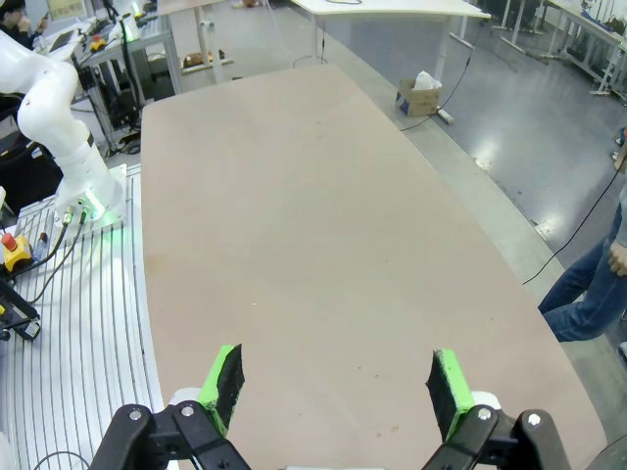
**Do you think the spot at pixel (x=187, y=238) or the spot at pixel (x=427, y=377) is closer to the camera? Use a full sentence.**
Between the spot at pixel (x=187, y=238) and the spot at pixel (x=427, y=377), the one more in the foreground is the spot at pixel (x=427, y=377).

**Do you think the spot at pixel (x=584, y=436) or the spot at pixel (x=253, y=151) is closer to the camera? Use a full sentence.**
Between the spot at pixel (x=584, y=436) and the spot at pixel (x=253, y=151), the one more in the foreground is the spot at pixel (x=584, y=436).

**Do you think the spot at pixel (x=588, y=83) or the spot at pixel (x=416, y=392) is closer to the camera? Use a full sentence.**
Between the spot at pixel (x=588, y=83) and the spot at pixel (x=416, y=392), the one more in the foreground is the spot at pixel (x=416, y=392).

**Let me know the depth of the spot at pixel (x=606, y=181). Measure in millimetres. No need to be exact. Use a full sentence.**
Relative to the camera, the spot at pixel (x=606, y=181) sits at a depth of 2041mm.

